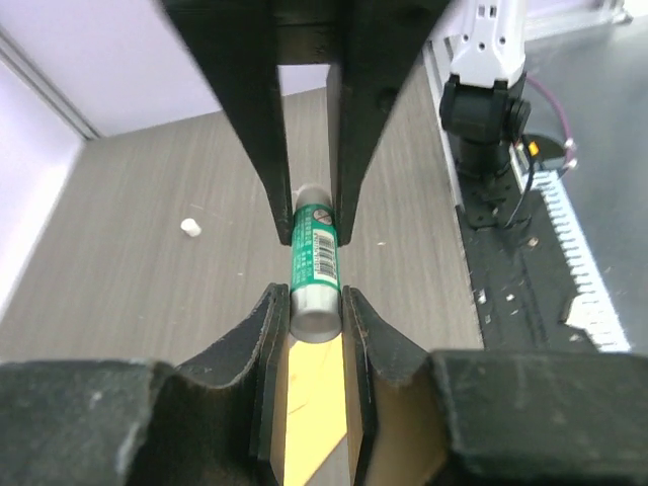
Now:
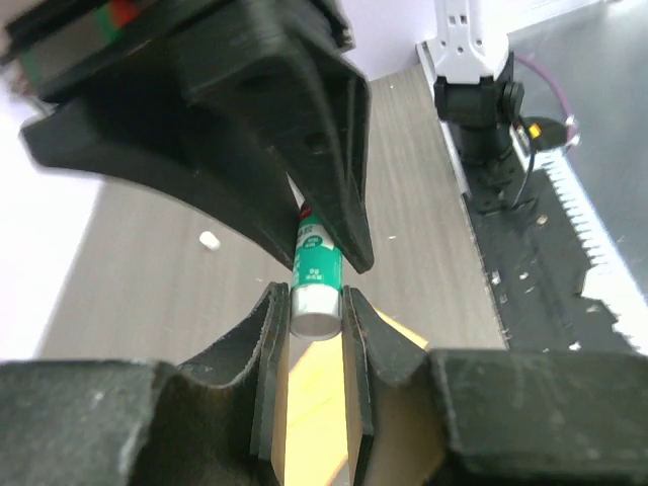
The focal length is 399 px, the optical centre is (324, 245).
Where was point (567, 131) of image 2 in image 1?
[565, 153]
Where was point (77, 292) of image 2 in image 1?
[44, 267]
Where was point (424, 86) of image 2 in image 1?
[426, 89]
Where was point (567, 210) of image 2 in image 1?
[559, 234]
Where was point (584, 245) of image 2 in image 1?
[573, 272]
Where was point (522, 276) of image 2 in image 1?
[509, 298]
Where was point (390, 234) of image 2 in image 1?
[379, 240]
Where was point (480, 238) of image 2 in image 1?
[469, 254]
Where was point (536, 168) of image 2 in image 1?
[532, 188]
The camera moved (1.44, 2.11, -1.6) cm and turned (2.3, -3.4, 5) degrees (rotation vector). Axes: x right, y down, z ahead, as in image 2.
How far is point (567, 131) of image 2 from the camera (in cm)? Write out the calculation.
Match in image 1: (565, 153)
Lens distortion: small
Corrected for the turn = (565, 153) rotated by (-2.3, 3.4, -5) degrees = (587, 144)
Disparity in x = 587 - 567 = 20 px
Pixels from centre = 587 - 324 = 263 px
Depth = (focal length * move right - pixels from centre * move ahead) / disparity = (399 * 1.44 - 263 * (-1.6)) / 20 = (574.56 - (-420.8)) / 20 = 995.36 / 20 = 49.8 cm
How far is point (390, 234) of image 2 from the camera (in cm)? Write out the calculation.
Match in image 1: (379, 240)
Lens distortion: small
Corrected for the turn = (379, 240) rotated by (-2.3, 3.4, -5) degrees = (403, 250)
Disparity in y = 250 - 234 = 16 px
Pixels from centre = 250 - 245 = 5 px
Depth = (focal length * move down - pixels from centre * move ahead) / disparity = (399 * 2.11 - 5 * (-1.6)) / 16 = (841.89 - (-8)) / 16 = 849.89 / 16 = 53.1 cm
